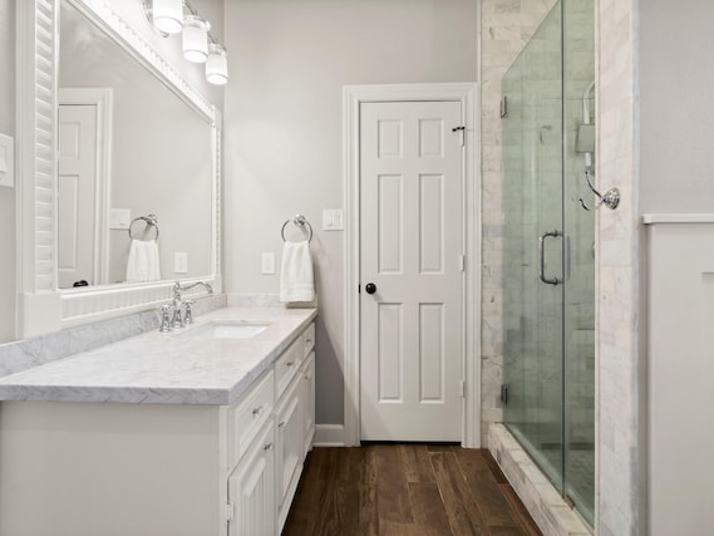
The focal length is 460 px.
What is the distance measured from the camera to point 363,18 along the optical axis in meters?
2.70

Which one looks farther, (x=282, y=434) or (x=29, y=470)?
(x=282, y=434)

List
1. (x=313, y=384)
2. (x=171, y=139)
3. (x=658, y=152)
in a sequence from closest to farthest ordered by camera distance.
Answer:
(x=658, y=152) → (x=171, y=139) → (x=313, y=384)

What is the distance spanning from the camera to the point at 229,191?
9.00 feet

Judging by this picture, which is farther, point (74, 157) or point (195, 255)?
point (195, 255)

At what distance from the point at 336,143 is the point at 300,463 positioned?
1738mm

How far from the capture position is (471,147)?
2665mm

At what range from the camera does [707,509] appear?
4.27ft

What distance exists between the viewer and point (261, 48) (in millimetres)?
2717

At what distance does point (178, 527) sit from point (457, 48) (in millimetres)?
2674

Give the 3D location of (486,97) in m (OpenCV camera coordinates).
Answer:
(0.75, -0.99, 2.67)

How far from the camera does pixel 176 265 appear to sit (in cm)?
215

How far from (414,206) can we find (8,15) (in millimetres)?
1972

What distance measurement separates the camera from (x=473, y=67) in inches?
106

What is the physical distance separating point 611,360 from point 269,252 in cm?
190

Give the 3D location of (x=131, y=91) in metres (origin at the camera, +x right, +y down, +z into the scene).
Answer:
(-0.83, -0.65, 1.71)

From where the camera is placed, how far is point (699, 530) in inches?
51.1

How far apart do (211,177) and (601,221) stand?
77.3 inches

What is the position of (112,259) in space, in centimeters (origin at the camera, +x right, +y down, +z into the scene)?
(-85, -3, 162)

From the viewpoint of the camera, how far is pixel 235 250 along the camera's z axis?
108 inches

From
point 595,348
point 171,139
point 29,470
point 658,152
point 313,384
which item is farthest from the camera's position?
point 313,384

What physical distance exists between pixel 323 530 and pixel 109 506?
1.05 m

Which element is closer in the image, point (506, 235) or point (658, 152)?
point (658, 152)
